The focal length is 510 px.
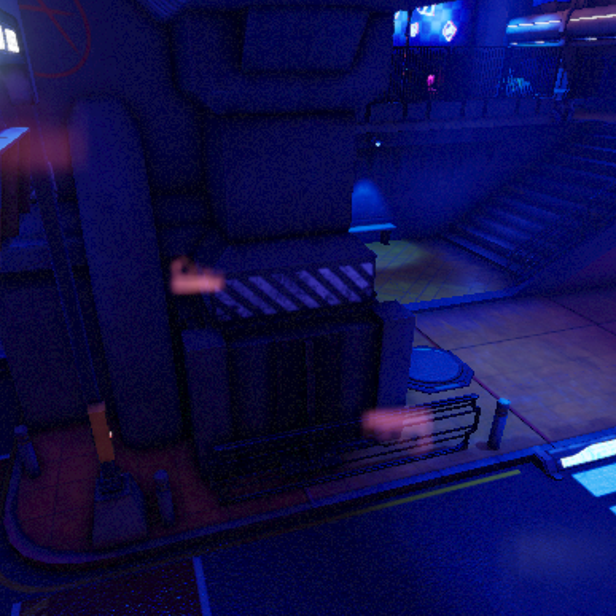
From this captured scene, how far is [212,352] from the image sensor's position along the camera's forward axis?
7.95m

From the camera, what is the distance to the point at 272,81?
24.0ft

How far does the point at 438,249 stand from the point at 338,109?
44.7ft

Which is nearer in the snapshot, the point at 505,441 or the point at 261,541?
the point at 261,541

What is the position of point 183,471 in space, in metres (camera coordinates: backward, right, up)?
(-9.12, -2.31, -3.05)

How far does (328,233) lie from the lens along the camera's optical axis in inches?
348

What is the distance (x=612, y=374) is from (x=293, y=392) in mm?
8303

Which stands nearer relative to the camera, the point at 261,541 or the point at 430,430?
the point at 261,541

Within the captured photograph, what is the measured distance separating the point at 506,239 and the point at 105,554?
58.0 feet

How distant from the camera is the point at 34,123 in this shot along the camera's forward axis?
5.43 m

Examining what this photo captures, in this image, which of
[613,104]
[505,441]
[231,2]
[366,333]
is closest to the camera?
[231,2]

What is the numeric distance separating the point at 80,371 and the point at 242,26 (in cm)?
494

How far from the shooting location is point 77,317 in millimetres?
6368

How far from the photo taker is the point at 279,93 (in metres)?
7.45

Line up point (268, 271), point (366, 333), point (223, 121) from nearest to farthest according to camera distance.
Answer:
point (223, 121) < point (268, 271) < point (366, 333)

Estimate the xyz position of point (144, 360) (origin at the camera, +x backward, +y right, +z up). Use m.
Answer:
(-8.94, -2.95, -0.96)

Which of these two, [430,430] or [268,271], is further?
[430,430]

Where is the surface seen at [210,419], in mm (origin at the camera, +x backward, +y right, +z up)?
(-8439, -1661, -1904)

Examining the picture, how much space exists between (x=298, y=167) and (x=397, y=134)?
511 inches

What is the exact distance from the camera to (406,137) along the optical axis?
65.9 ft

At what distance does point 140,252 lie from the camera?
27.7 feet

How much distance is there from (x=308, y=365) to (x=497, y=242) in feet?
45.1

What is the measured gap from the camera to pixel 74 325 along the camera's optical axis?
252 inches
